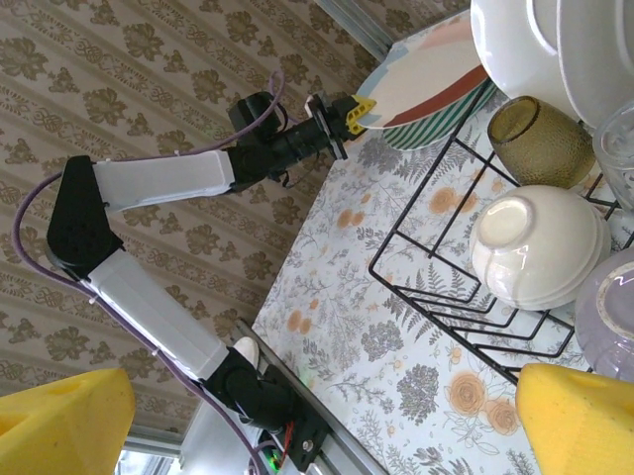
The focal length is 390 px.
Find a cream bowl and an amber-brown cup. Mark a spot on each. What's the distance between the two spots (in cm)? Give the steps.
Cream bowl: at (540, 237), depth ≈ 30.0 cm
Amber-brown cup: at (542, 147), depth ≈ 33.3 cm
Offset in the image plane ≈ 8.1 cm
Depth offset = 33.3 - 30.0 = 3.3 cm
Total distance = sqrt(offset in the image plane^2 + depth offset^2) = sqrt(8.1^2 + 3.3^2) = 8.7 cm
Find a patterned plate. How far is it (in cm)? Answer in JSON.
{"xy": [419, 134], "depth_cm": 62.3}
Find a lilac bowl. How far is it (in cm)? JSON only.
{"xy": [604, 307], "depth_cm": 23.8}
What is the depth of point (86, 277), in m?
0.43
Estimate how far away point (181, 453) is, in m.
0.80
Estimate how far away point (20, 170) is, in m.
0.65
